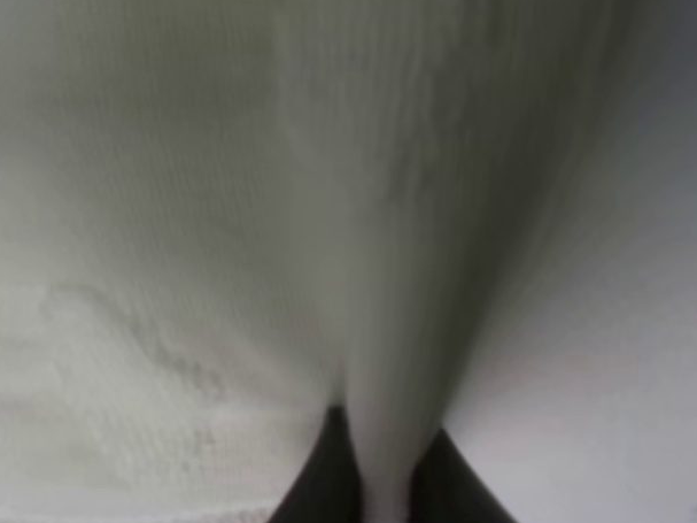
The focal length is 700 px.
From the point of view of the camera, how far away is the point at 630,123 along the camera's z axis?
0.099 metres

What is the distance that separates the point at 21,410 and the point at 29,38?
0.222ft

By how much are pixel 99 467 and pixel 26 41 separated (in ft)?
0.259

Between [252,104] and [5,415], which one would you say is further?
[5,415]

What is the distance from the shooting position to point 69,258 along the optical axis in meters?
0.112

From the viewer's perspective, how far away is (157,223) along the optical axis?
0.358ft

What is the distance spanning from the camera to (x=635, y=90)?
0.318ft

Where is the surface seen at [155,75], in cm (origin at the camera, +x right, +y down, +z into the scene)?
(-2.7, -2.6, 9.8)

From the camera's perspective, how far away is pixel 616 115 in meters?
0.099

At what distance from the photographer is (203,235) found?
4.35 inches

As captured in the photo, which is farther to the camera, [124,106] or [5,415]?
[5,415]

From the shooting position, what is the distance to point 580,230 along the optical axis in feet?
0.355

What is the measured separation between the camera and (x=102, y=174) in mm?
105

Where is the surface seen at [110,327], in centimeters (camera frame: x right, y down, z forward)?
(-4.0, 1.1, 11.8)

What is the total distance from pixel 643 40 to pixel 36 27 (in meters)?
0.081

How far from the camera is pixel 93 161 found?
104mm

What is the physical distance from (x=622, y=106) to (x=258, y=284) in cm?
6.1

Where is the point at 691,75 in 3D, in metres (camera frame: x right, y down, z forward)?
(0.046, -0.025, 0.095)

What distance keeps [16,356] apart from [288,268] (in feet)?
0.166
